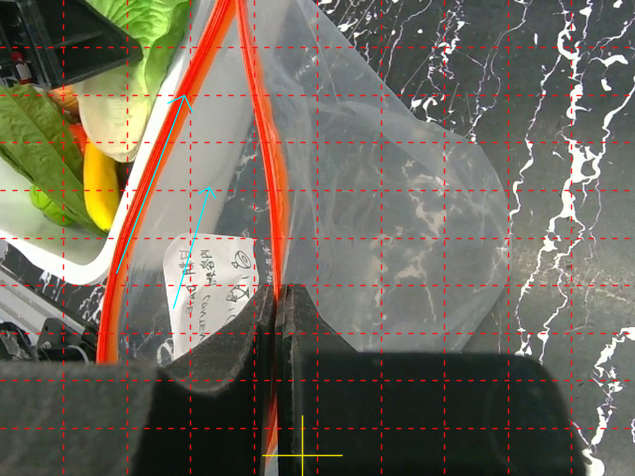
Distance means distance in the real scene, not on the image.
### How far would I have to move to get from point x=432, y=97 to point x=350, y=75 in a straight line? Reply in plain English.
A straight line from point x=432, y=97 to point x=350, y=75 would be 9.0 cm long.

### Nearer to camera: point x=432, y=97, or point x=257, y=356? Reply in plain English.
Between point x=432, y=97 and point x=257, y=356, the one that comes first in depth is point x=257, y=356.

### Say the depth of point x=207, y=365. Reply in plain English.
From the lens, point x=207, y=365 is about 7.9 cm away.

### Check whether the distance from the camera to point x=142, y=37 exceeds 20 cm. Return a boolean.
true

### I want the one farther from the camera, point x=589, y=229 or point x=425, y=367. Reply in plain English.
Of point x=589, y=229 and point x=425, y=367, the one sitting further away is point x=589, y=229.

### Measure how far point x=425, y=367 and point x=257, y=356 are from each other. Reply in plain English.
The direct distance between point x=425, y=367 and point x=257, y=356 works out to 6.4 cm.

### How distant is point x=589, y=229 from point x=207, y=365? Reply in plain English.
From point x=207, y=365 to point x=589, y=229 it is 33.3 cm.

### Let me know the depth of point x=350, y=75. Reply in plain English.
Looking through the camera, point x=350, y=75 is about 43.9 cm away.

